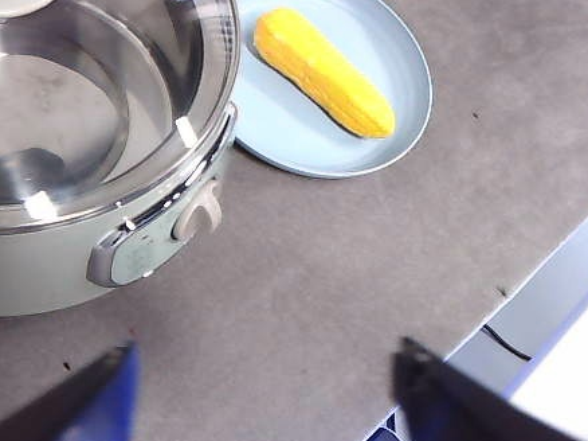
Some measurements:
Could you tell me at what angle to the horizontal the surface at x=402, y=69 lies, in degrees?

roughly 25°

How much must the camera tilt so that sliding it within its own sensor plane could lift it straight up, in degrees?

roughly 60°

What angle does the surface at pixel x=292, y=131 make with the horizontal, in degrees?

roughly 1°

